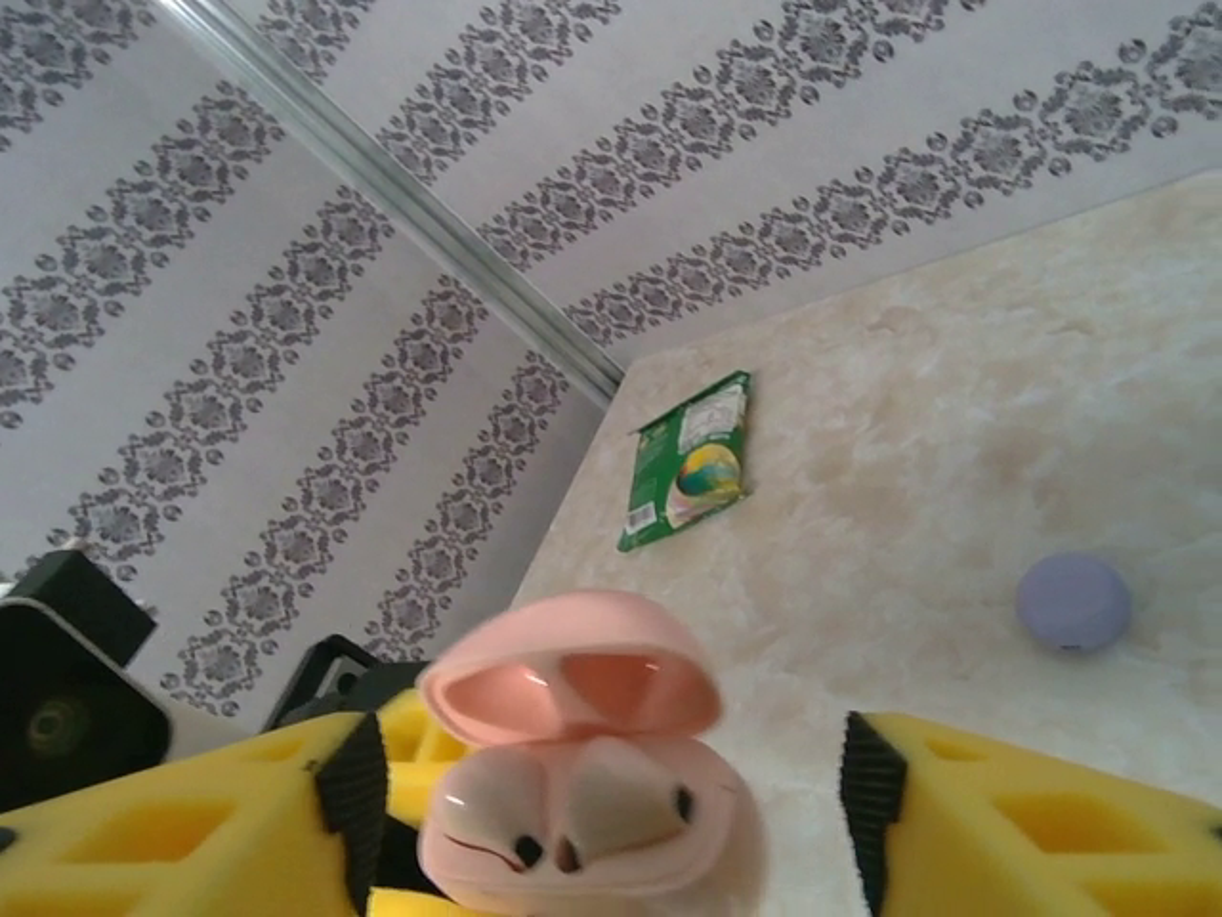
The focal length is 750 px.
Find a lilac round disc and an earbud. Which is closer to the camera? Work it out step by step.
Lilac round disc: at (1075, 602), depth ≈ 35.3 cm
Earbud: at (489, 810), depth ≈ 9.8 cm
Depths: 9.8 < 35.3
Closer: earbud
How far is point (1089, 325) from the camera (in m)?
0.468
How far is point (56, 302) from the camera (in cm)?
61.0
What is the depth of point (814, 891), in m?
0.381
